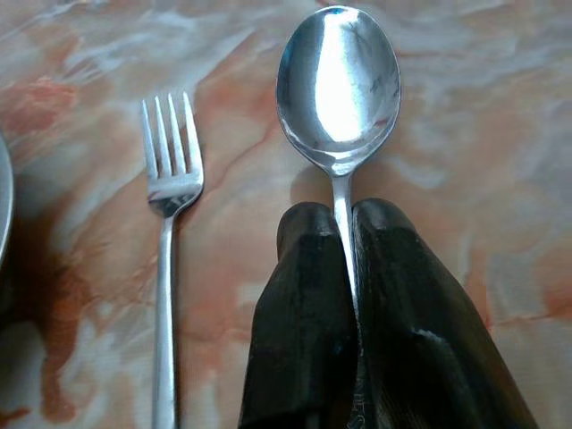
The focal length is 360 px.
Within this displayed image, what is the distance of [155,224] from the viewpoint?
5.44 inches

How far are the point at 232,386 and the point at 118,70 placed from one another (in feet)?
0.570

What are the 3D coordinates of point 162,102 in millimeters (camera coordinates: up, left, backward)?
(53, 61, -176)

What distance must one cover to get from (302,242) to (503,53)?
16.1cm

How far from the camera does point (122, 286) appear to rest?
0.413ft

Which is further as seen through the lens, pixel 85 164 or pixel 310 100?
pixel 85 164

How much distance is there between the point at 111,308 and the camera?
12.2cm

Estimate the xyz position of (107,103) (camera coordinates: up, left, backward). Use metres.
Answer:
(0.054, 0.090, -0.181)

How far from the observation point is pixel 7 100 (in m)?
0.192

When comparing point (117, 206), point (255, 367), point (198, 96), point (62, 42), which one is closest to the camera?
point (255, 367)

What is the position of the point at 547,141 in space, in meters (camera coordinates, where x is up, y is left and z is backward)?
(0.027, -0.103, -0.141)

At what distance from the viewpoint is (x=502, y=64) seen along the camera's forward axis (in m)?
0.168

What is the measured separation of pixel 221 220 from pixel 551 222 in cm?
11.6

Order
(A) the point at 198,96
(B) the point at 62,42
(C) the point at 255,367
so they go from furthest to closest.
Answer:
1. (B) the point at 62,42
2. (A) the point at 198,96
3. (C) the point at 255,367

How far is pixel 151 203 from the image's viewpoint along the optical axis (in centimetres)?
14.1

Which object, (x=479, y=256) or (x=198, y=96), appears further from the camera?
(x=198, y=96)

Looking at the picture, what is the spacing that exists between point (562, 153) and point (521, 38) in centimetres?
7.5

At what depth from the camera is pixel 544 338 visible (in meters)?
0.104

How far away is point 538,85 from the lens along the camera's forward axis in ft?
0.519

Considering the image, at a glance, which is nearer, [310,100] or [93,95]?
[310,100]

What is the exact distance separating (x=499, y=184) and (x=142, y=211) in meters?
0.136

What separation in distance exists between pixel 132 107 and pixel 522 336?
0.183 meters

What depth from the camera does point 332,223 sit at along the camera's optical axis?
0.091m
